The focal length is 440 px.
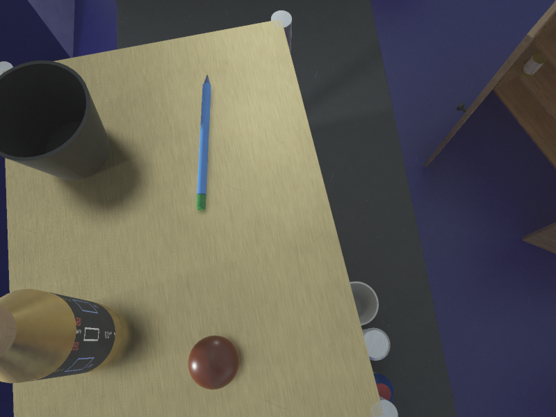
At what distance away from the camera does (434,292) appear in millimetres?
1536

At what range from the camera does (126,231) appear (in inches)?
15.57

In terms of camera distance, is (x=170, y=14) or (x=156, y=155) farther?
(x=170, y=14)

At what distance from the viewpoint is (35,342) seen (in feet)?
0.844

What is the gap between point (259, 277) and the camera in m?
0.382

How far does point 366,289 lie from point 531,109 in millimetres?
1343

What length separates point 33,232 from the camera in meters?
0.396

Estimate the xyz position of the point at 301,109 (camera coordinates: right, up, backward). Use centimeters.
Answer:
(2.3, 9.6, -42.9)

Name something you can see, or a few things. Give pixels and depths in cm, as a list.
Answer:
- cup [50, 120]: 41.0 cm
- pen [203, 145]: 41.0 cm
- ball [213, 362]: 32.5 cm

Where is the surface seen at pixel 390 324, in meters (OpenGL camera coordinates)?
(0.224, -0.231, -0.882)

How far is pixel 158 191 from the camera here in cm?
40.6

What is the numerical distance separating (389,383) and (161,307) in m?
0.531

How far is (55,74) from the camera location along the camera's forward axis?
0.367 m

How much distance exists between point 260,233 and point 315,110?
26.95 inches

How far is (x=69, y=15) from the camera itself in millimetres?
1842

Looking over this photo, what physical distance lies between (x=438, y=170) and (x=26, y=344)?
1.617 m

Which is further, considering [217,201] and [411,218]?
[411,218]
